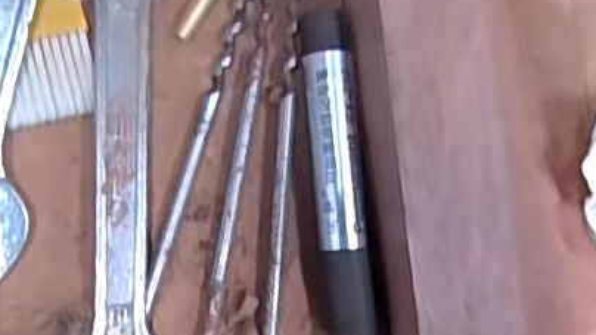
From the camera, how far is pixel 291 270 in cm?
31.8

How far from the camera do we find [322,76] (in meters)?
0.313

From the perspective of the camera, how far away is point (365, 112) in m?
0.316

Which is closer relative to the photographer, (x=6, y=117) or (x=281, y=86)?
(x=6, y=117)

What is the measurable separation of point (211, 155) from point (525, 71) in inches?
4.76

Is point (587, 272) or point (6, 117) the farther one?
point (587, 272)

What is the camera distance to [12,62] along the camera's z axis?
0.290m

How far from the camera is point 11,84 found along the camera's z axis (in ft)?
0.954

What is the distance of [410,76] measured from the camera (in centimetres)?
29.7

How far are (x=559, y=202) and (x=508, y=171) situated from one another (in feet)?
0.081

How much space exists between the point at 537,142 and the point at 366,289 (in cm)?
8.3

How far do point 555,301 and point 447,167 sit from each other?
0.210 ft

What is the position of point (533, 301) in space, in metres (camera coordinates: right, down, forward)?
(0.083, 0.048, 0.311)

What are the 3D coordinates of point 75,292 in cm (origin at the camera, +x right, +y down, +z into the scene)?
(-8.0, 4.5, 29.7)

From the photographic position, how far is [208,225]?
313mm

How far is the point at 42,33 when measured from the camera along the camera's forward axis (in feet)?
0.984

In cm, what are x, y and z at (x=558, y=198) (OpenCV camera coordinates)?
(9.4, 1.1, 32.0)

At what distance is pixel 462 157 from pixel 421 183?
0.019 metres

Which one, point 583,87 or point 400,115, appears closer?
point 400,115

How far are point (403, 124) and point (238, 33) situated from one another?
74mm

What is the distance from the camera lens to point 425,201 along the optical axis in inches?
11.62
